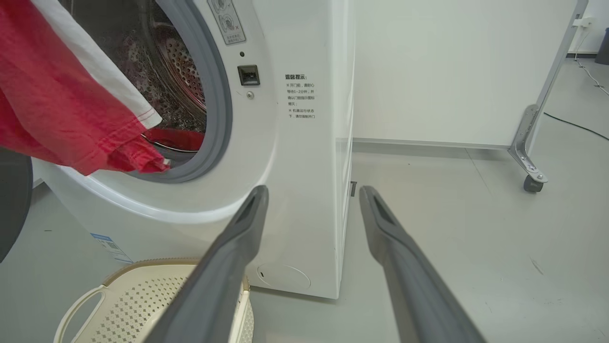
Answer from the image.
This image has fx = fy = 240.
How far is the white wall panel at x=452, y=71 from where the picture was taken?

68.7 cm

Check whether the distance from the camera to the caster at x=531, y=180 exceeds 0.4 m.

Yes

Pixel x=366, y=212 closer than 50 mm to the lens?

No

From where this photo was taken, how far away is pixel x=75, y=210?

45.8 cm

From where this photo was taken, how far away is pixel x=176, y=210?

40.8 cm

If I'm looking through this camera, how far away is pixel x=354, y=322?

44.3 cm

